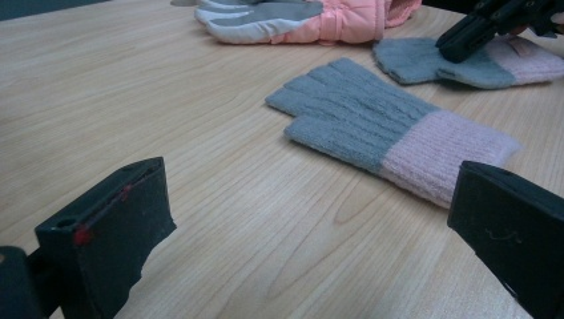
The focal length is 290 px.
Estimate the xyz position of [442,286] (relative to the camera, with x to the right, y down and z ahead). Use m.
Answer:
(0.070, 0.055, 0.124)

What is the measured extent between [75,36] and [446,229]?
1.331ft

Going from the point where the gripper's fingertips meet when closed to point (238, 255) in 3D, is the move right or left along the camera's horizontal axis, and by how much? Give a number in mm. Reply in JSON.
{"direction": "left", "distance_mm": 30}

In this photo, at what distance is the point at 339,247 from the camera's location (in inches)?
5.39

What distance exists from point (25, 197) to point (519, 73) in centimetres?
37.4

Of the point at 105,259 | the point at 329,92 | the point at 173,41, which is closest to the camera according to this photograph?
the point at 105,259

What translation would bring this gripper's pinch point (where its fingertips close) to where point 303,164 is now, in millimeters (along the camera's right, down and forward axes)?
(4, -5, 65)

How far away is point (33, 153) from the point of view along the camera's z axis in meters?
0.181

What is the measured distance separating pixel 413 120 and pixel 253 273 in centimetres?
14.1

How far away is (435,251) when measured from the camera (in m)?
0.137

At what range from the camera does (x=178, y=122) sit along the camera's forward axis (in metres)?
0.207

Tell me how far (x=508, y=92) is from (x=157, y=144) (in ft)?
0.958

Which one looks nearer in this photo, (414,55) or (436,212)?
(436,212)

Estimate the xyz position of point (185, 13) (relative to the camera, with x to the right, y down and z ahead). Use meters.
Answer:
(-0.132, -0.200, 0.393)

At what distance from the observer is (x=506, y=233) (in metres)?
0.070

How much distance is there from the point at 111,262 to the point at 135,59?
27.4 centimetres

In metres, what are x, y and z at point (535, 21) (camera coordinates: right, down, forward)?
(0.207, -0.113, 0.235)

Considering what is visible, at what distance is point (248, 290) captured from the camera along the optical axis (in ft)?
0.399

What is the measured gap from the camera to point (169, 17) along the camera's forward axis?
37.9 cm

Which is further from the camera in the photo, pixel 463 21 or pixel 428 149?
pixel 463 21

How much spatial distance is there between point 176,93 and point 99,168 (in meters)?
0.091

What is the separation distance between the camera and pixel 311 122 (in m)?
0.193

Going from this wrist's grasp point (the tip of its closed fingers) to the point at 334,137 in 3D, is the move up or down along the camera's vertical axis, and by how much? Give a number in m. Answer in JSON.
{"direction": "up", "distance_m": 0.021}

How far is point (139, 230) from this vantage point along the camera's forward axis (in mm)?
74

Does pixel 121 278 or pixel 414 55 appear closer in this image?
pixel 121 278

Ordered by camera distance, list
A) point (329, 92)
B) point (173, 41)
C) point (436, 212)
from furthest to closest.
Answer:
point (173, 41) > point (329, 92) > point (436, 212)

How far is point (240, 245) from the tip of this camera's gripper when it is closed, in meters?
0.050
